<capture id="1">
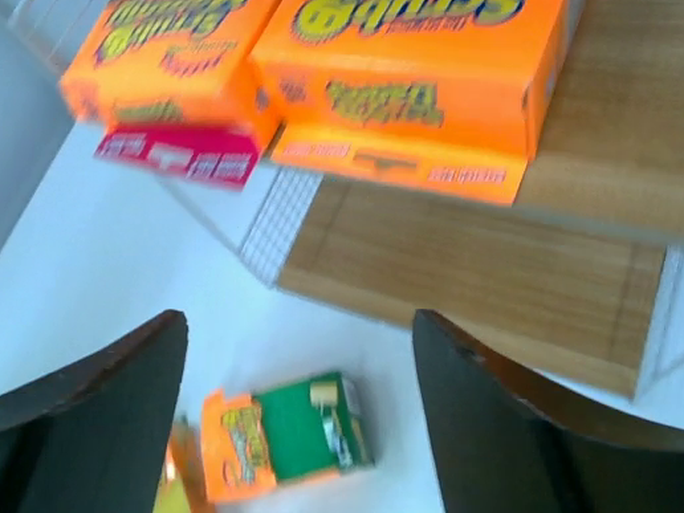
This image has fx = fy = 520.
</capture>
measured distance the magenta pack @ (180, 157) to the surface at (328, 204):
0.267 meters
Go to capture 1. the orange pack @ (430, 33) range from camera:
0.169 meters
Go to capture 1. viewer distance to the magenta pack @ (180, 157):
0.236 meters
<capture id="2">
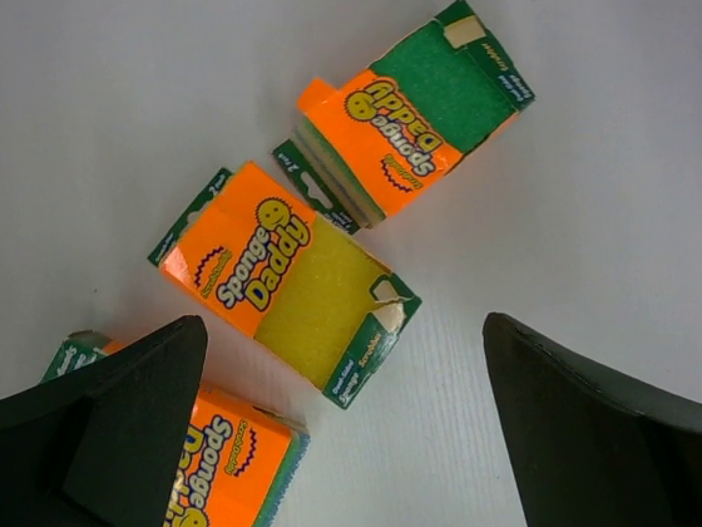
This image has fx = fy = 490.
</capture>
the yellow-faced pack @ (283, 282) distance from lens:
0.241 meters
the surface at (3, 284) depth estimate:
0.256 meters
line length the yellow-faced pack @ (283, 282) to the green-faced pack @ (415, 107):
0.115 meters
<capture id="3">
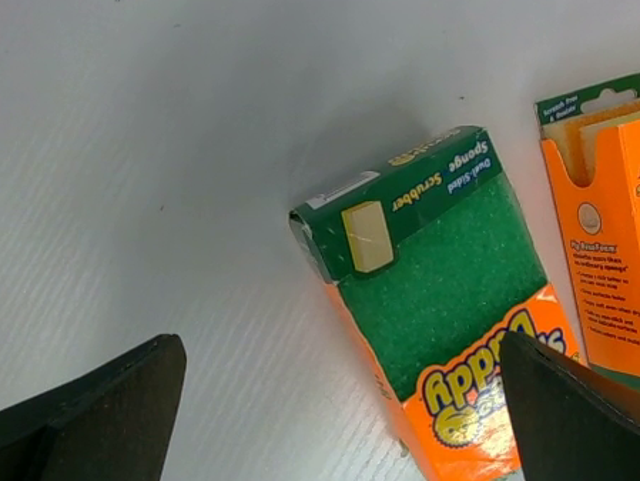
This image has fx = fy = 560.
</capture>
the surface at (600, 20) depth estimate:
0.240 meters
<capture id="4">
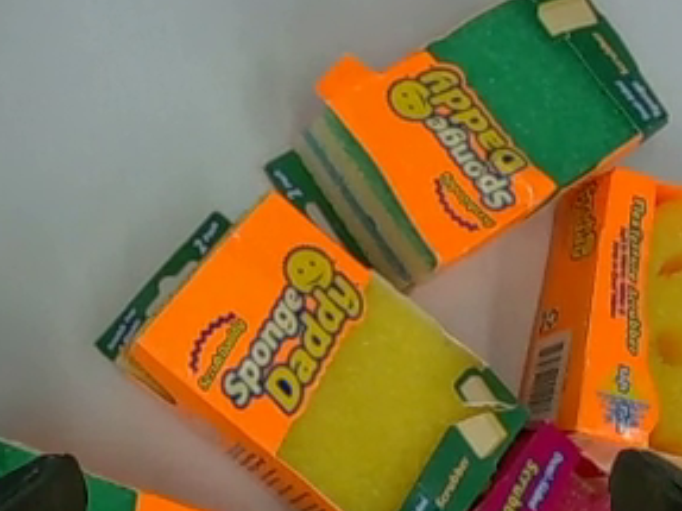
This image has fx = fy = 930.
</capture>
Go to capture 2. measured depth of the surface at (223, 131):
0.286 meters
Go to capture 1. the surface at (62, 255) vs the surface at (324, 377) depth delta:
0.196 meters
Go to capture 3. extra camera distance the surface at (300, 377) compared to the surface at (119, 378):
0.123 meters
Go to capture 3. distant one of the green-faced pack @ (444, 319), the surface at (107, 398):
the green-faced pack @ (444, 319)
